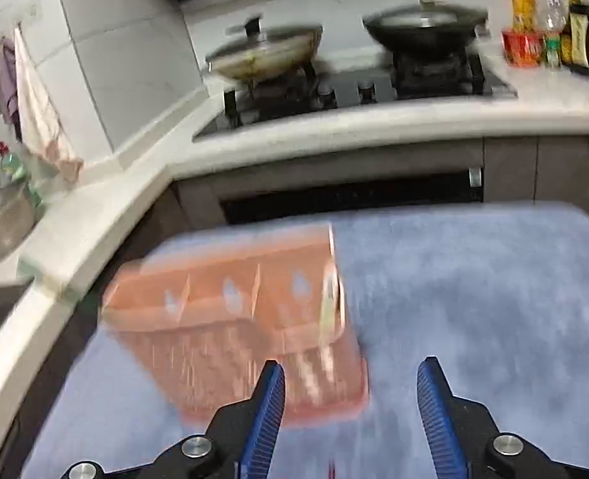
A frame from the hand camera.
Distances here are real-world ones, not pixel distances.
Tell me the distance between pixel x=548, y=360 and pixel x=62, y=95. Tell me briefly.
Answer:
Approximately 41.0 inches.
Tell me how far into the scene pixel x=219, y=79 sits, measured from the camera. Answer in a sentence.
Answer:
Pixel x=219, y=79 sits about 51.4 inches away.
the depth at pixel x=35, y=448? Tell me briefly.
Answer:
About 14.3 inches.
